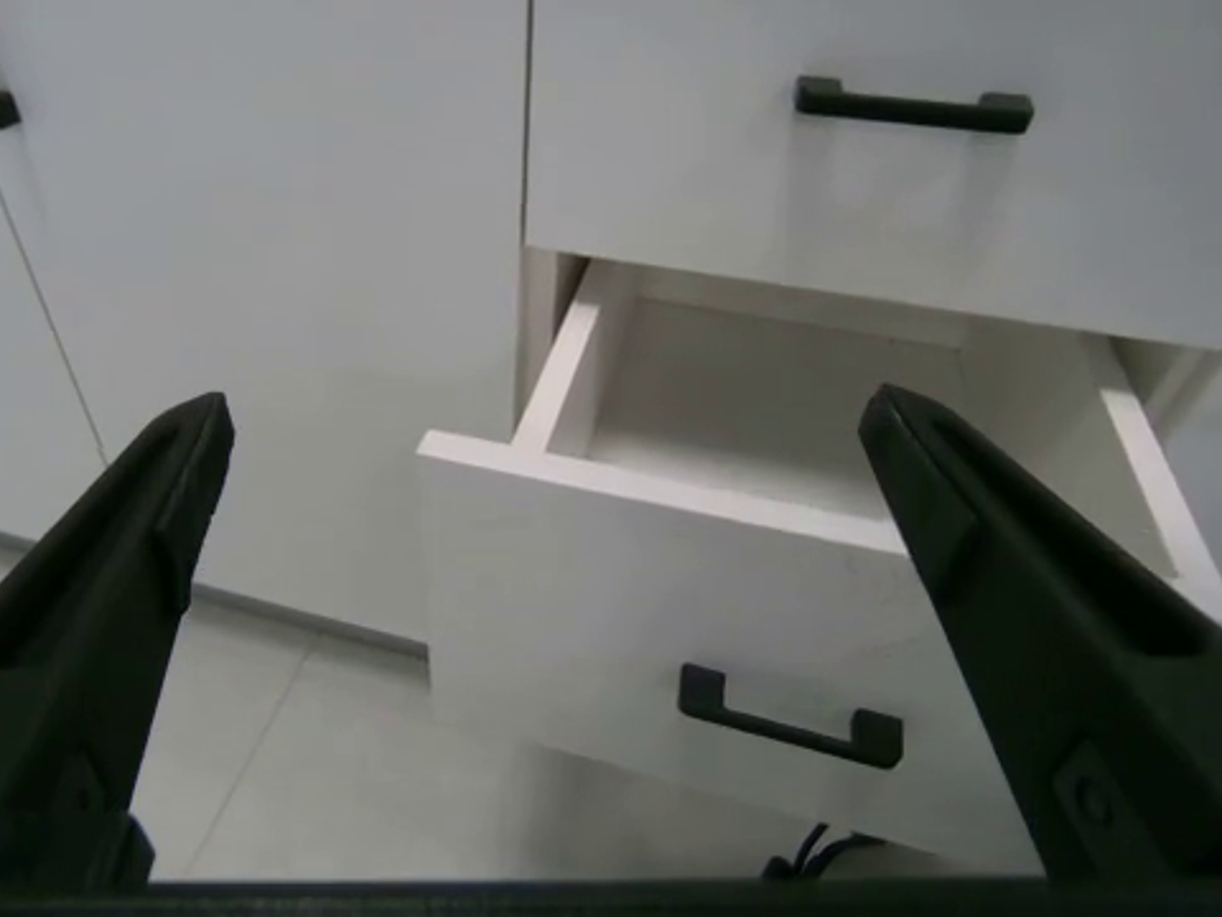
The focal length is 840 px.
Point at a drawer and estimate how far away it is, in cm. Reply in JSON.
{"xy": [1111, 225], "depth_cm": 40.5}
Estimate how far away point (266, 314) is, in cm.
57.9
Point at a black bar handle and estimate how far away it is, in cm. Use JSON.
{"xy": [1001, 110], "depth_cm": 37.0}
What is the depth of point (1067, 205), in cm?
40.4
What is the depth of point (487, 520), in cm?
38.0
